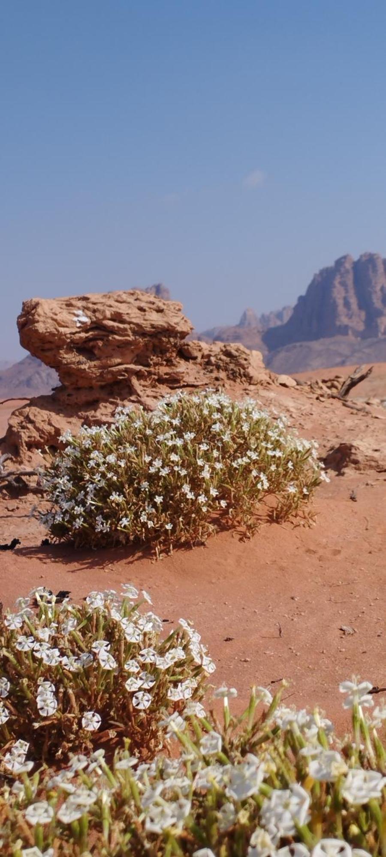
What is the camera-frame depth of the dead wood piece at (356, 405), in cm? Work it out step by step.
Edges: (342, 403), (367, 407)
Physical size across the line of sight: about 38.6 cm
Size in the image = sqrt((367 - 342)^2 + (407 - 403)^2) = 25 px
Focal length: about 700 px
Depth = focal length * physical size / size in the image = 700 * 38.6 / 25 = 1080.8 cm
